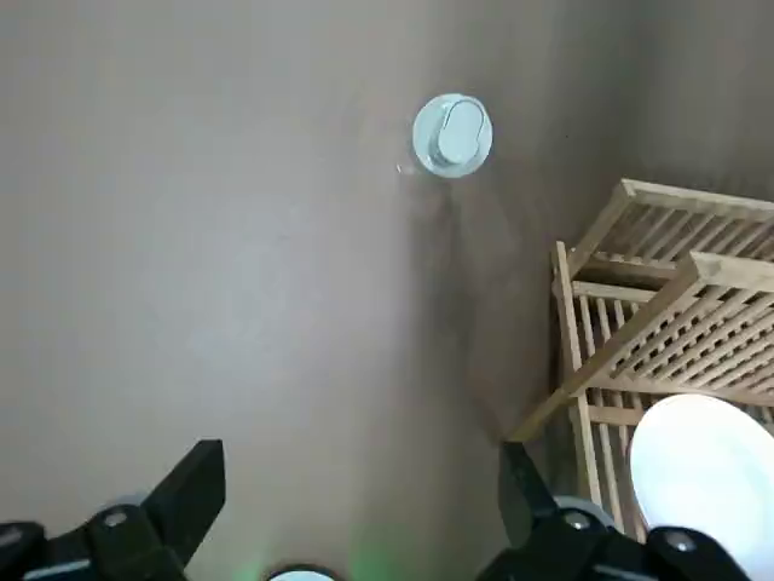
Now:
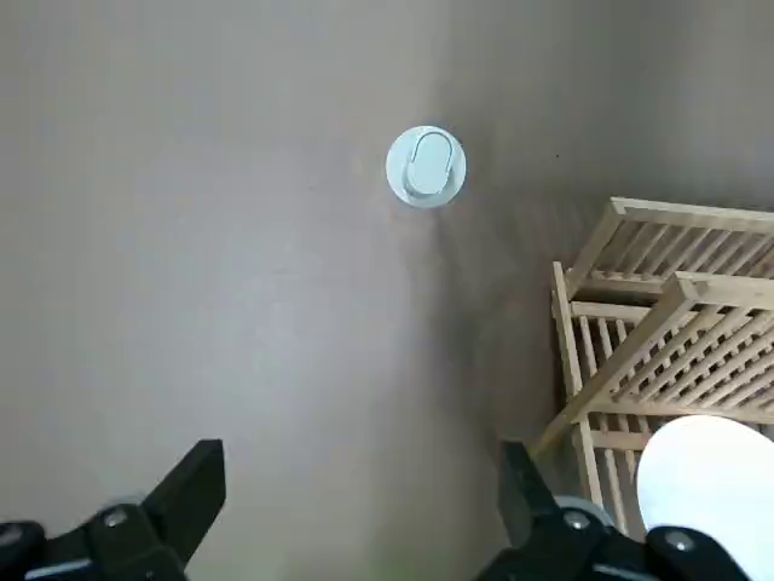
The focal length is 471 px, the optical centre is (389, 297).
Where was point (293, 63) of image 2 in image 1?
[307, 24]
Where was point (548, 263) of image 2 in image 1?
[551, 242]
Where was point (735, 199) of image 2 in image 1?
[735, 188]
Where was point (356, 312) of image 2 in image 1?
[359, 283]
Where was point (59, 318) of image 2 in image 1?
[54, 276]
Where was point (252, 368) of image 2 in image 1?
[251, 335]
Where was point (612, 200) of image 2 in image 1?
[623, 181]
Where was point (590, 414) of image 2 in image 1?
[588, 390]
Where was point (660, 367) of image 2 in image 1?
[656, 349]
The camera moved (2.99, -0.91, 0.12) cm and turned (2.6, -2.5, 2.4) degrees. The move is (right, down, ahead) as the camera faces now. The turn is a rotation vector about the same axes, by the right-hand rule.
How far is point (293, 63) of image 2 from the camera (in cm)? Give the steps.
In image 1: (307, 24)
Lens distortion: small
With the camera's turn undone = (307, 24) rotated by (-2.6, 2.5, -2.4) degrees = (319, 57)
Shift in x = 319 − 293 = 26 px
Pixels from centre = 319 − 389 = -70 px
Depth = (focal length × move right − pixels from centre × move ahead) ÷ shift = (471 × 2.99 − (-70) × 0.12) ÷ 26 = (1408.29 − (-8.4)) ÷ 26 = 1416.69 ÷ 26 = 54.5 cm
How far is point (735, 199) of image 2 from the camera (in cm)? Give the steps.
In image 1: (735, 188)
Lens distortion: small
With the camera's turn undone = (735, 188) rotated by (-2.6, 2.5, -2.4) degrees = (759, 192)
Shift in x = 759 − 735 = 24 px
Pixels from centre = 759 − 389 = 370 px
Depth = (focal length × move right − pixels from centre × move ahead) ÷ shift = (471 × 2.99 − 370 × 0.12) ÷ 24 = (1408.29 − 44.4) ÷ 24 = 1363.89 ÷ 24 = 56.8 cm
